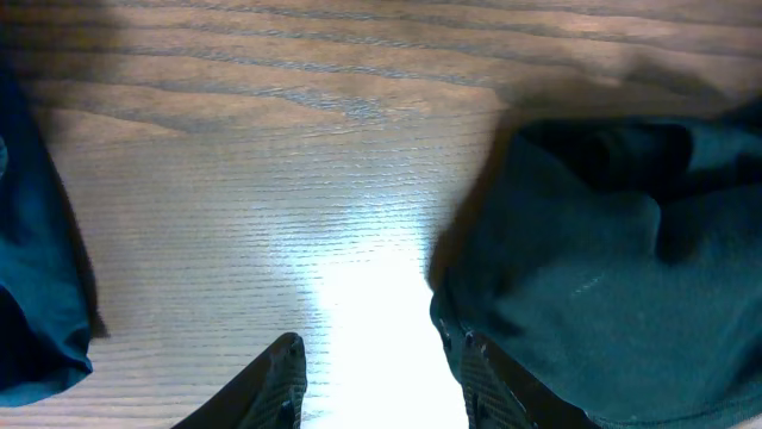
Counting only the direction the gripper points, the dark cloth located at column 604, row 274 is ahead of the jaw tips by 0.066 meters.
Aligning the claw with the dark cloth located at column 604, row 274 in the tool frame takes 0.095 meters right and 0.023 meters down.
